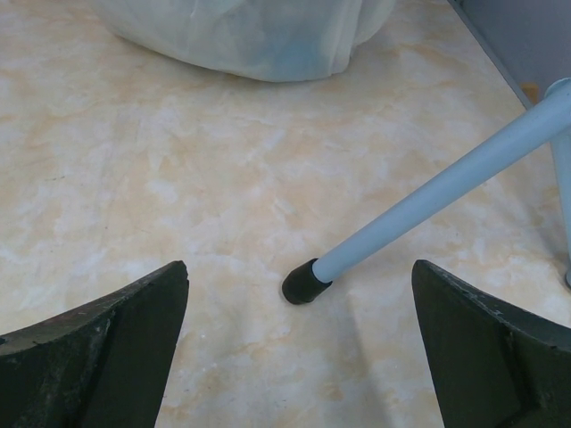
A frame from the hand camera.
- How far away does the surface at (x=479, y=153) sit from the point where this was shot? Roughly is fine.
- Approximately 14 cm.
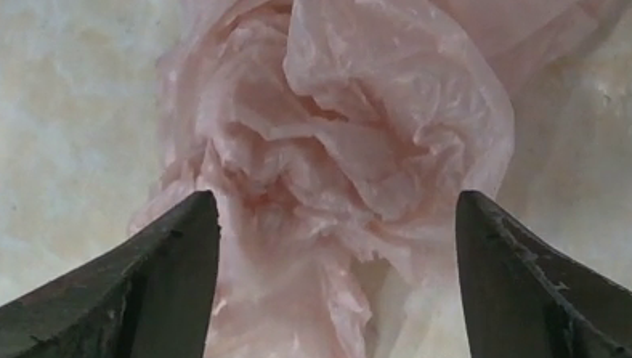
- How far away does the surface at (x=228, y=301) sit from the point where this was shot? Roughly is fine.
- Approximately 22 cm.
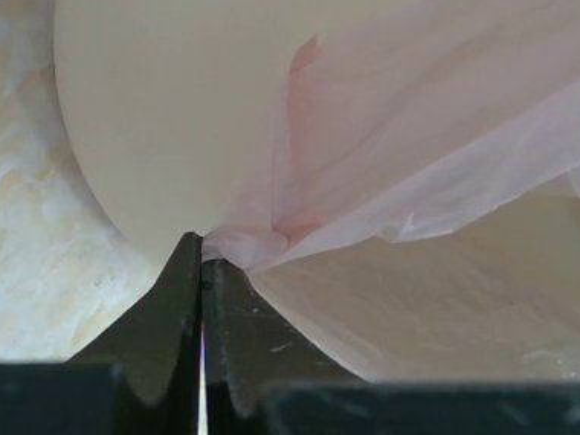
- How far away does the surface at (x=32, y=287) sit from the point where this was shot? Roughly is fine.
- Approximately 23 cm.
